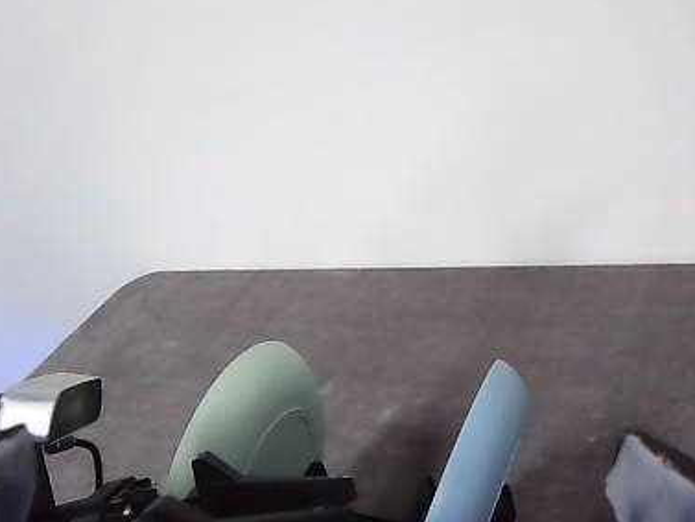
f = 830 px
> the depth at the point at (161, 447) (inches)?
Estimated at 31.5 in.
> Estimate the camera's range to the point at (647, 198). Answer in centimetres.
I'd estimate 78.1 cm.
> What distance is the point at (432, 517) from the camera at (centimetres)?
39.7 cm from the camera.
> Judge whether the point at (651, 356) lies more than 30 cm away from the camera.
yes
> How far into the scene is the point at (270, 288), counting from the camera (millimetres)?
1009 mm.
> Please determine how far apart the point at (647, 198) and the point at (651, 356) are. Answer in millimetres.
Approximately 162 mm.
